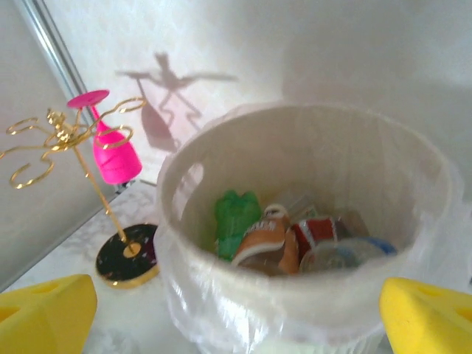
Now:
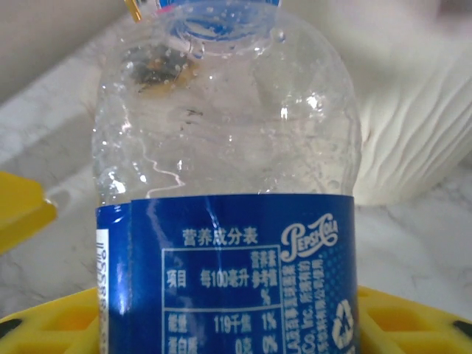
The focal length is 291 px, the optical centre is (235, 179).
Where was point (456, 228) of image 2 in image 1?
out of view
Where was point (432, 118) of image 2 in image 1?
out of view
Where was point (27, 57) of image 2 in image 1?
[19, 249]
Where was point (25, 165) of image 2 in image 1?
out of view
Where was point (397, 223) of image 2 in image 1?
out of view
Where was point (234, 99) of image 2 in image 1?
out of view
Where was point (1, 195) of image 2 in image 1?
out of view
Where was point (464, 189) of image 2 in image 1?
out of view
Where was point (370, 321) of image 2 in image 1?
on the gripper
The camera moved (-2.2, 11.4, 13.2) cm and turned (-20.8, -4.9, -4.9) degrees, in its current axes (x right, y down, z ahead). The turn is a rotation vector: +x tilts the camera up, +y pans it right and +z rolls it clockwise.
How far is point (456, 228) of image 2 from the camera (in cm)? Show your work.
Match in image 1: out of view, so can't triangulate
Estimated depth ~ 28.3 cm
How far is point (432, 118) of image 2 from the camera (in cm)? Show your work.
Match in image 1: out of view, so can't triangulate
Estimated depth ~ 18.3 cm
